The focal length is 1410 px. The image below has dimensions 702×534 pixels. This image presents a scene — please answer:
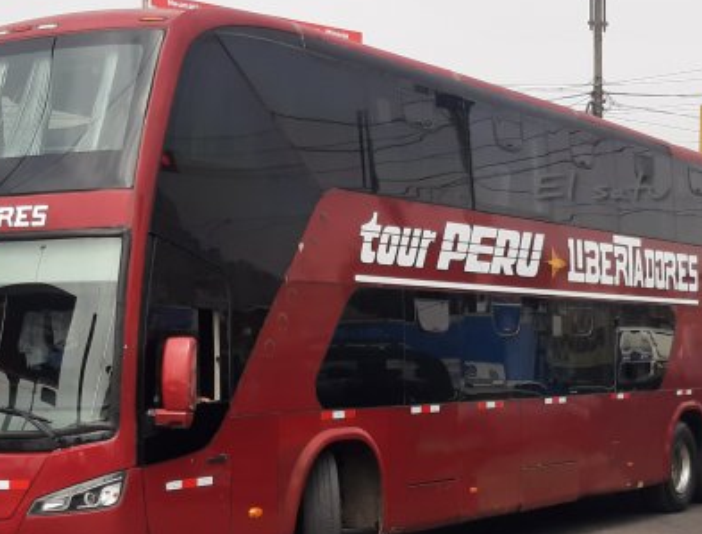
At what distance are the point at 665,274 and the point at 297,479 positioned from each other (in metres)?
7.14

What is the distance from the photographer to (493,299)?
12439 millimetres

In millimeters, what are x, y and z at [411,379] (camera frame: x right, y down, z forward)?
(484, 897, 11294)

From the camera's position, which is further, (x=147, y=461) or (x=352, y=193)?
(x=352, y=193)

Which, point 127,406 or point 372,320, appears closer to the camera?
point 127,406

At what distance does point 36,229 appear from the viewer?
8.81m

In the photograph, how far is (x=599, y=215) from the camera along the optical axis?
14.4 metres

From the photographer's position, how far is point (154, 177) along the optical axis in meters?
8.82

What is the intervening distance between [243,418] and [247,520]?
681 millimetres

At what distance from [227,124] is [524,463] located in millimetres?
5006

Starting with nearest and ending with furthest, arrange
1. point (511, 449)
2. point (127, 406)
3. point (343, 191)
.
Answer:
point (127, 406) < point (343, 191) < point (511, 449)

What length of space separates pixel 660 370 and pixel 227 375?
759 cm

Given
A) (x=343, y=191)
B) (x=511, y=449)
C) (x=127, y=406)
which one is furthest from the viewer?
(x=511, y=449)

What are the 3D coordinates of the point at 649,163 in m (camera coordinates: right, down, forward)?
(3.30, -1.15, 15.66)

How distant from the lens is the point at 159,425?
868 cm

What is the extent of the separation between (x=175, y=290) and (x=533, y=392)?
5.15 metres

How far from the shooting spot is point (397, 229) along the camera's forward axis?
36.6 feet

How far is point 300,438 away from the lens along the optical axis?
10016mm

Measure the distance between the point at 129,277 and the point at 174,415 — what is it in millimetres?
881

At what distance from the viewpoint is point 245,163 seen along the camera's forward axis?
9637mm

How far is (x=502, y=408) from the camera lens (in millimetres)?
12603

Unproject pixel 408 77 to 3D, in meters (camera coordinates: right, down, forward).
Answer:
(0.47, -1.57, 11.65)

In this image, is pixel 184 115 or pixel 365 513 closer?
pixel 184 115
